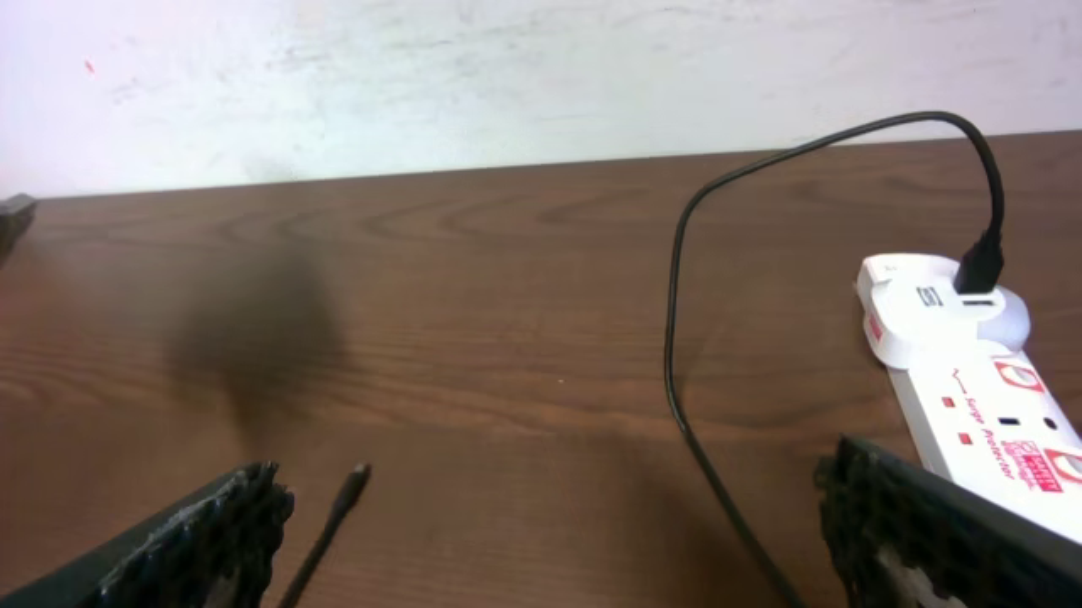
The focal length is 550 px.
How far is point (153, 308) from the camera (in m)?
0.530
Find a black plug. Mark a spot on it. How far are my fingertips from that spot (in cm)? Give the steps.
Where the fingertips would meet: pixel (534, 502), depth ~ 9.5 cm
Black plug: pixel (983, 260), depth ~ 27.4 cm
Ahead = object depth - fingertip depth = 27.4 - 9.5 = 17.9 cm
Right of the fingertips ~ 22.6 cm
Down from the fingertips ~ -5.5 cm
Distance = sqrt(ahead**2 + right**2 + down**2) = sqrt(17.9**2 + 22.6**2 + (-5.5)**2) = 29.3 cm
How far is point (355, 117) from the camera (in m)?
0.604
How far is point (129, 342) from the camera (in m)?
0.497
